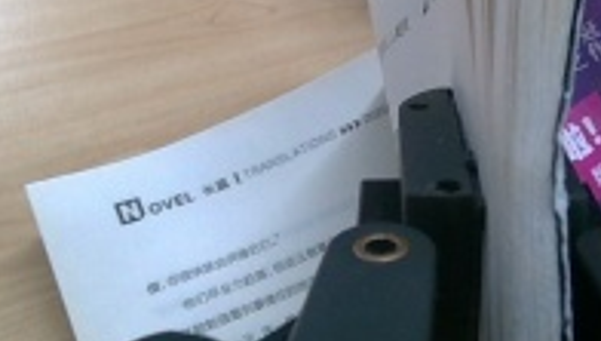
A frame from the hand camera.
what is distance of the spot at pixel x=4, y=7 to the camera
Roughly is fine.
25 centimetres

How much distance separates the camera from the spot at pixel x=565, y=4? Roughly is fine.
7 centimetres

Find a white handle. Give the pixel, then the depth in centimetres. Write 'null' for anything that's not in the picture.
null

